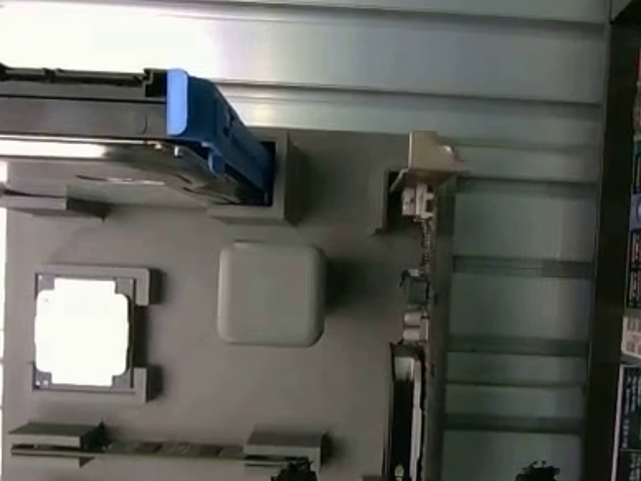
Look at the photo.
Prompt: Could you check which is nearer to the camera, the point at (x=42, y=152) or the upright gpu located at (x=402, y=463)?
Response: The point at (x=42, y=152)

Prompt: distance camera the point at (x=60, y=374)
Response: 31 cm

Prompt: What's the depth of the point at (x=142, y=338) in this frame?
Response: 33 cm

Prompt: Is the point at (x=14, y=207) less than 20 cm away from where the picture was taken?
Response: No

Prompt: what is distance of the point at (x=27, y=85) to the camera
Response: 18 cm

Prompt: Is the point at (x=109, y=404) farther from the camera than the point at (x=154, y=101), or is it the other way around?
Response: The point at (x=109, y=404)

